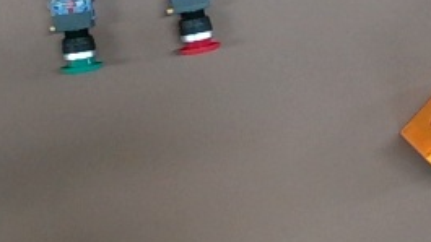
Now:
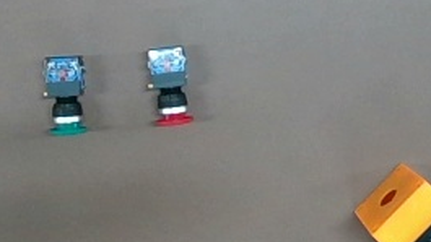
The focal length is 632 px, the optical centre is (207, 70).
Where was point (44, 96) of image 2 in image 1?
[51, 31]
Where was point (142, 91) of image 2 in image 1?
[160, 17]
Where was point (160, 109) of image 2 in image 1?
[182, 36]
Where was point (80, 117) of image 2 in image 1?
[93, 52]
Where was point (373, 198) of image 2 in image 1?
[421, 117]
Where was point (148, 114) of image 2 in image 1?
[169, 42]
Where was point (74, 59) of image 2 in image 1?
out of view
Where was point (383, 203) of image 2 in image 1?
out of view
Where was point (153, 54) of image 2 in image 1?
out of view
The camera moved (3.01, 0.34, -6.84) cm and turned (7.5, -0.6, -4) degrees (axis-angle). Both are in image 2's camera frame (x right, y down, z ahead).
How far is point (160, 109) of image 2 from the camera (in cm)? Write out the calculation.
Same point in image 1: (182, 36)
Lens distortion: small
Corrected for the turn = (182, 36) rotated by (-7.5, 0.6, 4) degrees = (188, 117)
Disparity in x = 188 - 160 = 28 px
Pixels from centre = 188 - 207 = -19 px
Depth = (focal length × move right - pixels from centre × move ahead) / disparity = (632 × 3.01 - (-19) × (-6.84)) / 28 = (1902.32 - 129.96) / 28 = 1772.36 / 28 = 63.3 cm
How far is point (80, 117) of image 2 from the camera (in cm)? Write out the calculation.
Same point in image 1: (93, 52)
Lens distortion: small
Corrected for the turn = (93, 52) rotated by (-7.5, 0.6, 4) degrees = (98, 127)
Disparity in x = 98 - 80 = 18 px
Pixels from centre = 98 - 207 = -109 px
Depth = (focal length × move right - pixels from centre × move ahead) / disparity = (632 × 3.01 - (-109) × (-6.84)) / 18 = (1902.32 - 745.56) / 18 = 1156.76 / 18 = 64.3 cm
